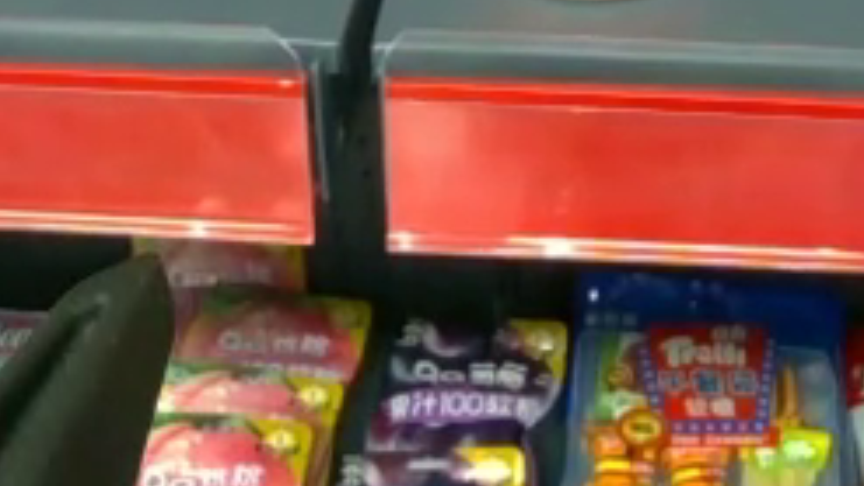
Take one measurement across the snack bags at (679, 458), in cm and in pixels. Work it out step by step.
Physical size ≈ 15.1 cm
Edges: (567, 445), (841, 479)
Apparent size = √((841 - 567)² + (479 - 445)²) = 276 px
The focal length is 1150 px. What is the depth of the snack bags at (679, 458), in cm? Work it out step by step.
Distance from the camera = focal length × physical size / apparent size = 1150 × 15.1 / 276 = 62.9 cm
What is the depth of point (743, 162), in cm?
25.4
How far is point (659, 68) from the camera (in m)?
0.253
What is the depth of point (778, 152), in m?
0.252
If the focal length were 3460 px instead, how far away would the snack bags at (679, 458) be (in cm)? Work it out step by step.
Distance from the camera = focal length × physical size / apparent size = 3460 × 15.1 / 276 = 189.3 cm
